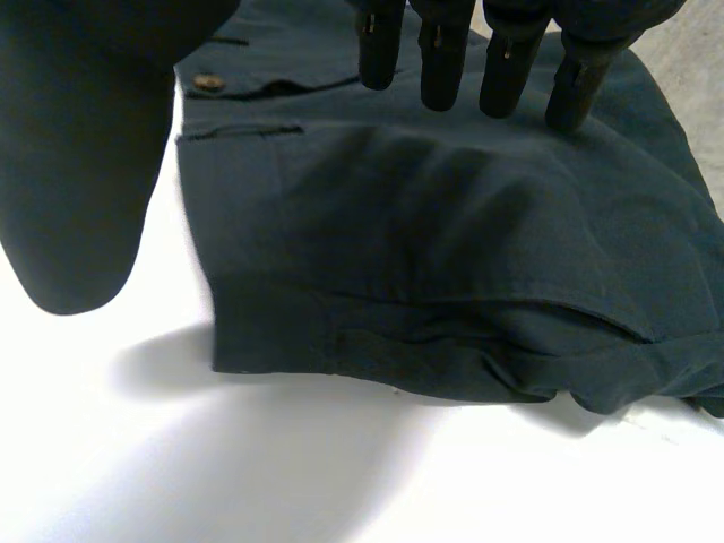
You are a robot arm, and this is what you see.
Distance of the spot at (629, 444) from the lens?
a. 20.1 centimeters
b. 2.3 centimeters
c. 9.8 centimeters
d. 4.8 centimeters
a. 20.1 centimeters
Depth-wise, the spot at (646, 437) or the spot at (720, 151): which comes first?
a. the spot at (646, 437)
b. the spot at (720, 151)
a. the spot at (646, 437)
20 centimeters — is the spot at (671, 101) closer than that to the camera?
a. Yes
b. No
b. No
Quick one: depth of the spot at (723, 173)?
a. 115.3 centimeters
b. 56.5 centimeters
b. 56.5 centimeters
